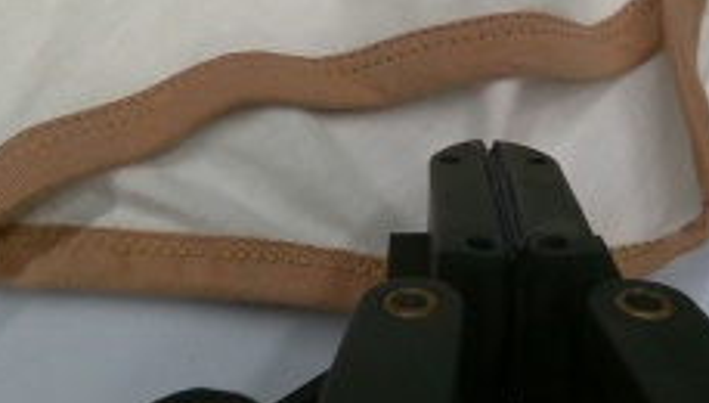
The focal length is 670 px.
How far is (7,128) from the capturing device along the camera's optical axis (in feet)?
0.407

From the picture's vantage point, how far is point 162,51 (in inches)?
5.15

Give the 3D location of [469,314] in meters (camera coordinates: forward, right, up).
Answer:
(0.081, 0.014, -0.014)

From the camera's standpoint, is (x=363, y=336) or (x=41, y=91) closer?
(x=363, y=336)

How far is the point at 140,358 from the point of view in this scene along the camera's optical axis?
109 millimetres

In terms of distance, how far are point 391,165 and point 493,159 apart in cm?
2.2

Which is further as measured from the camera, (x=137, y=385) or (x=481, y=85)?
(x=481, y=85)

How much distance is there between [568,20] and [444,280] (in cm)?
8.1

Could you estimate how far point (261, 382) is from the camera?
0.107m

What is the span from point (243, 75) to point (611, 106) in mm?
72

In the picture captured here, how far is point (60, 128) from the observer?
12.3 cm

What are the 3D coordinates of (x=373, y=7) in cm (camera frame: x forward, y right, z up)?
(13.6, 0.4, 3.9)

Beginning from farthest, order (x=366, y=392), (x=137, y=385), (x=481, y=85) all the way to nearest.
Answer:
(x=481, y=85) > (x=137, y=385) > (x=366, y=392)

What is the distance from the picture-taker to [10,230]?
116mm

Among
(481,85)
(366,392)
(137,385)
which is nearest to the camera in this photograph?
(366,392)

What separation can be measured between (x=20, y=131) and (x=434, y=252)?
0.263 feet

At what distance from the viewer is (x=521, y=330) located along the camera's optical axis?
0.264 feet

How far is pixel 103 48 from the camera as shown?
0.429 ft

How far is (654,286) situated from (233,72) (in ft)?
0.279

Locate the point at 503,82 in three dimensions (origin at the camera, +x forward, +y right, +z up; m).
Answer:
(0.130, 0.029, 0.024)

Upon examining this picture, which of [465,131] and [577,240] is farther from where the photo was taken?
[465,131]

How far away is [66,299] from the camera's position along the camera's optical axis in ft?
0.367
